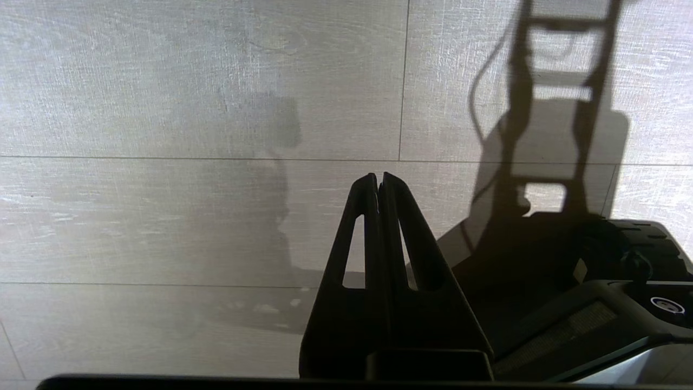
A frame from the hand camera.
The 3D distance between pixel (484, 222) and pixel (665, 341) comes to 24.6 cm.
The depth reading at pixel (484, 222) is 48.2 cm.
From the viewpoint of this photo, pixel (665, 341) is 24.9 cm away.
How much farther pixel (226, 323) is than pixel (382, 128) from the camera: 11.6 cm.
